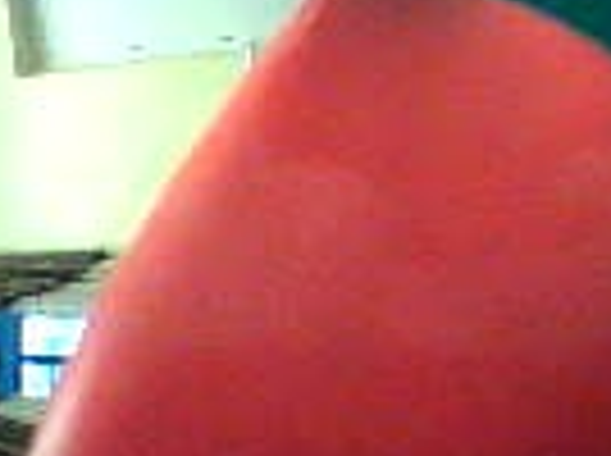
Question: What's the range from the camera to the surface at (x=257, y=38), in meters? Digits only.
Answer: 2.55

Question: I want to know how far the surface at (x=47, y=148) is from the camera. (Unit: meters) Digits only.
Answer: 2.30

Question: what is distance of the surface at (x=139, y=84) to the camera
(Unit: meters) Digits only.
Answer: 2.35

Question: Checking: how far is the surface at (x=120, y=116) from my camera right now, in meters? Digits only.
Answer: 2.39

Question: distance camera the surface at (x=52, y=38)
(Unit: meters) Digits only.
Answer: 2.20

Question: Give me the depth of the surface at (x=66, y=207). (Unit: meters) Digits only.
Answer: 2.39

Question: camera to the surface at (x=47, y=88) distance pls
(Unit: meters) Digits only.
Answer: 2.18

